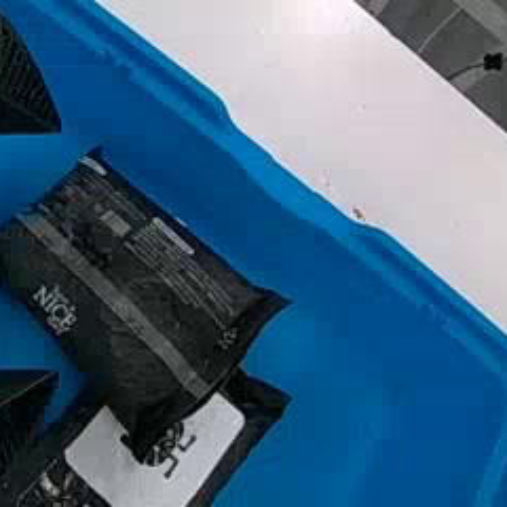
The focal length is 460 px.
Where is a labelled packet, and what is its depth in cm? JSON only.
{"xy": [155, 315], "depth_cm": 19.6}
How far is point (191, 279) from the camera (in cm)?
20.6
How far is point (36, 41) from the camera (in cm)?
21.1
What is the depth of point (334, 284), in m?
0.230
